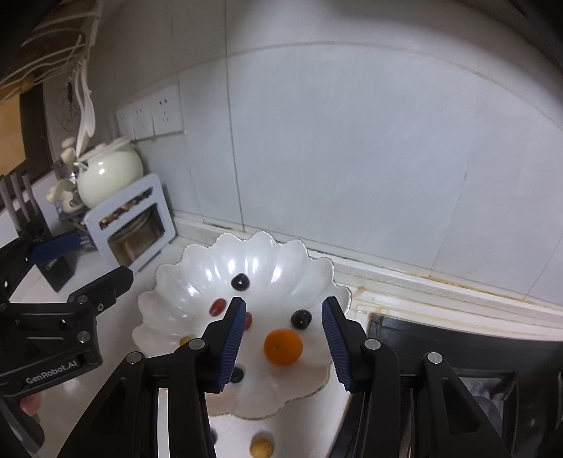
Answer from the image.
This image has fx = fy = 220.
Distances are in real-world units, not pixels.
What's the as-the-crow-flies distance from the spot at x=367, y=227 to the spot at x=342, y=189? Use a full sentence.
The segment joining the spot at x=367, y=227 and the spot at x=342, y=189 has a length of 6.9 cm.
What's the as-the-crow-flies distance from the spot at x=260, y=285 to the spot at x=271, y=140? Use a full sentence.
The segment joining the spot at x=260, y=285 and the spot at x=271, y=140 has a length of 22.5 cm.
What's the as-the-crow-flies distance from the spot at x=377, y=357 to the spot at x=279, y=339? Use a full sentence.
The segment joining the spot at x=377, y=357 and the spot at x=279, y=339 has a length of 19.1 cm.
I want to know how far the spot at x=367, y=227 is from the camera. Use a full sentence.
The image puts the spot at x=367, y=227 at a depth of 30.6 cm.
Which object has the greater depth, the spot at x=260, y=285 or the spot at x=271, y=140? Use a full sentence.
For the spot at x=260, y=285 versus the spot at x=271, y=140, the deeper object is the spot at x=260, y=285.
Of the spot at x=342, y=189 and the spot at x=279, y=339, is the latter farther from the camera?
no
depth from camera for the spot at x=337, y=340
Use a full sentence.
From the look of it, the spot at x=337, y=340 is 8.5 cm from the camera.
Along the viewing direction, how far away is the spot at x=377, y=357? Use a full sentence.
The range from the camera to the spot at x=377, y=357 is 6.4 cm.
